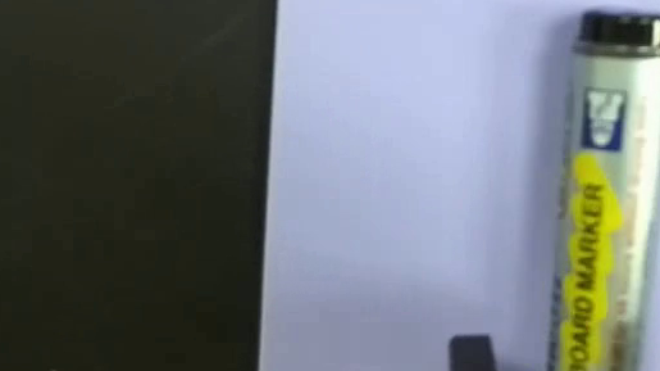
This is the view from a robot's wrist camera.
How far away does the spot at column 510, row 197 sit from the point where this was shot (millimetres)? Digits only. 180
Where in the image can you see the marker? column 614, row 215
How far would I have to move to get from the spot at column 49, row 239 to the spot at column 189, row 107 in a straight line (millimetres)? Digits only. 37
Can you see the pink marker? no
